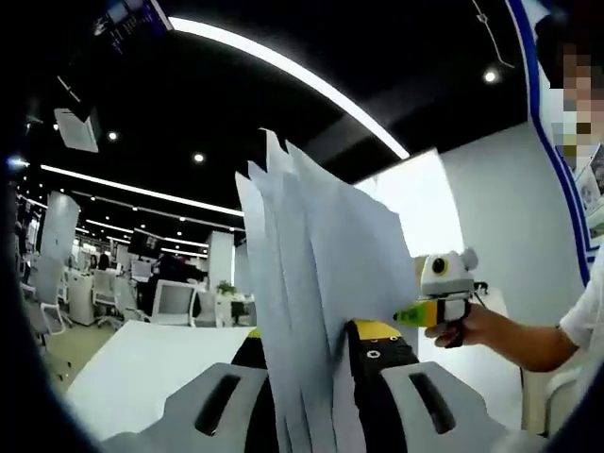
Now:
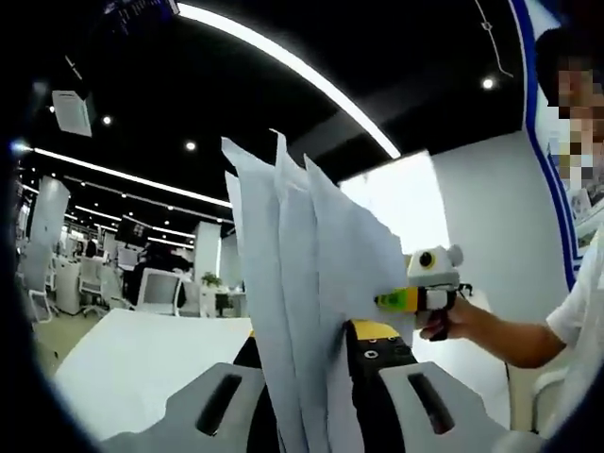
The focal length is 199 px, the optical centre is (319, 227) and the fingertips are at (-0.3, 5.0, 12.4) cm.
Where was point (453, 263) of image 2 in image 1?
[467, 267]
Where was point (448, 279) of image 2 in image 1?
[463, 286]
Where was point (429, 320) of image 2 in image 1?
[446, 329]
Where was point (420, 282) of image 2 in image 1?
[434, 289]
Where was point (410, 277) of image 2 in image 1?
[423, 284]
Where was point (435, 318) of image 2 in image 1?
[451, 326]
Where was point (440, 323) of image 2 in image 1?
[455, 330]
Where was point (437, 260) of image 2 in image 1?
[450, 265]
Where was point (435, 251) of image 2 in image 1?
[448, 256]
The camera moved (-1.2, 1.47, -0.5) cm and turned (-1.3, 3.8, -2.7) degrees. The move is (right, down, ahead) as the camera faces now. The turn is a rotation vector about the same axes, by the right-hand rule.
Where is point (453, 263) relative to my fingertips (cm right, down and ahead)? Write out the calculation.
Match in image 1: (467, 267)
Lens distortion: too large to triangulate
Depth ≈ 26.8 cm
Right of the camera ≈ 21.9 cm
Down from the camera ≈ 5.9 cm
From the fingertips = (right, down, depth) − fingertips = (21.9, 5.9, 26.8) − (-0.3, 5.0, 12.4) = (22.2, 0.9, 14.4) cm
Would the fingertips close on that exact spot? no
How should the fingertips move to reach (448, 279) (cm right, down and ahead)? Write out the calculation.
Match in image 1: (463, 286)
Lens distortion: too large to triangulate
Depth ≈ 25.2 cm
Right of the camera ≈ 19.9 cm
Down from the camera ≈ 8.1 cm
From the fingertips = (right, down, depth) − fingertips = (19.9, 8.1, 25.2) − (-0.3, 5.0, 12.4) = (20.2, 3.1, 12.8) cm
Would the fingertips close on that exact spot? no
